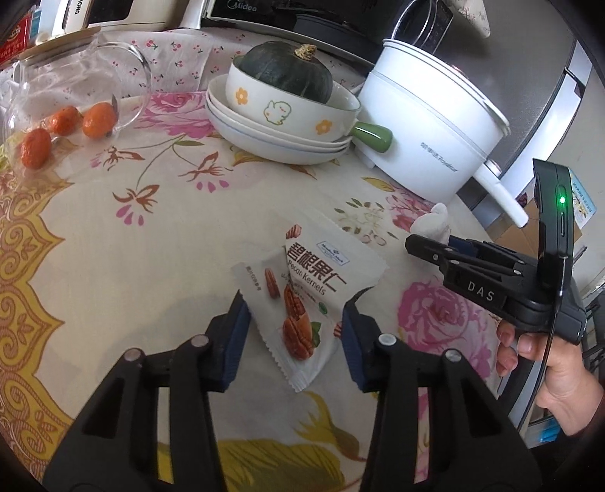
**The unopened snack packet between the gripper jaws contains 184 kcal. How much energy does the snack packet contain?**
184 kcal

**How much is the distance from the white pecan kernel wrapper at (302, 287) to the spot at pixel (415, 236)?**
12.4 centimeters

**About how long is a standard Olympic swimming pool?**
A standard Olympic swimming pool is 50 metres long.

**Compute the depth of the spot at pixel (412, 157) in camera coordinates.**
24.3 centimeters

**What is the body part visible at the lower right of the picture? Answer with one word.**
Hand

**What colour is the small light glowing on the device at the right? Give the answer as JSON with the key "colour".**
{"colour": "green"}

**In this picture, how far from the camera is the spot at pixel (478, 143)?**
20.0 centimeters

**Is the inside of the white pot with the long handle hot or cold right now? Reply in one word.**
Unknown

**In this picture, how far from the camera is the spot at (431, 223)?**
18.6 centimeters

